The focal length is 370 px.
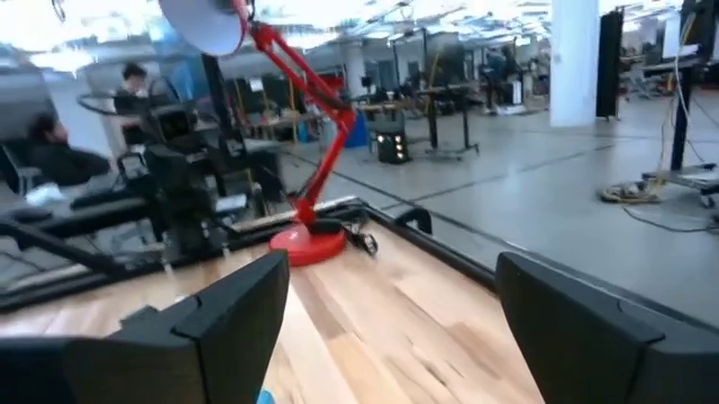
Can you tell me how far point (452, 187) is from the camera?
13.681 ft

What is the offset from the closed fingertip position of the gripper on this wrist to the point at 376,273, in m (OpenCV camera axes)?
(0.016, 0.090, 0.466)

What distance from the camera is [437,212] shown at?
3.51 m

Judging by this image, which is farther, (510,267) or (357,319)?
(357,319)

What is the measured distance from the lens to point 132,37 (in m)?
3.88

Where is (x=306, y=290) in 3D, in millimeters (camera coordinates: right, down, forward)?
(-82, 131, 554)

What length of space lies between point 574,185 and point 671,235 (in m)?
1.25

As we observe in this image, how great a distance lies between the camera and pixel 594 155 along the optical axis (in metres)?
4.58

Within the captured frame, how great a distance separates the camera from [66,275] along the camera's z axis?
68.4cm

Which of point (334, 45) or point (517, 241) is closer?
point (517, 241)

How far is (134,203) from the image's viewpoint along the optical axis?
104.2cm

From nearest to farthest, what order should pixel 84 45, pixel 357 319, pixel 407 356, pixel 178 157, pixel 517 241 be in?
1. pixel 407 356
2. pixel 357 319
3. pixel 178 157
4. pixel 517 241
5. pixel 84 45

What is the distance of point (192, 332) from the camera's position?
6.0cm

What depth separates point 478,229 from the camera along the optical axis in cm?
303.4

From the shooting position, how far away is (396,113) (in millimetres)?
5747

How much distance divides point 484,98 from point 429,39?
1370mm

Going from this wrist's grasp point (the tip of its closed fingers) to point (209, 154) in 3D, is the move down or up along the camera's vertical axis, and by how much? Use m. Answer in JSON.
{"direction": "up", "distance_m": 0.096}

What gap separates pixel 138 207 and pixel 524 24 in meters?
6.26

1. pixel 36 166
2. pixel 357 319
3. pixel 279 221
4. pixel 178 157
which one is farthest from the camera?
pixel 36 166

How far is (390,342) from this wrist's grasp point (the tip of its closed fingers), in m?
0.34

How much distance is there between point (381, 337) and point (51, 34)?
4991mm

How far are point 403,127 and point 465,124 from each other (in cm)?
100.3

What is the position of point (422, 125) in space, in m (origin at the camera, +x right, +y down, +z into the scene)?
(1.038, -1.303, 6.029)

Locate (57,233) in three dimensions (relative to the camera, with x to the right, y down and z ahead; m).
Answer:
(-0.790, 0.078, 0.947)

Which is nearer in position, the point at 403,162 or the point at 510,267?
the point at 510,267

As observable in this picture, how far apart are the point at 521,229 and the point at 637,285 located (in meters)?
0.95

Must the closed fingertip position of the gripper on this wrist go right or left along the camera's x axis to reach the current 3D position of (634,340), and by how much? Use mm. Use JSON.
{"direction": "right", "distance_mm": 34}
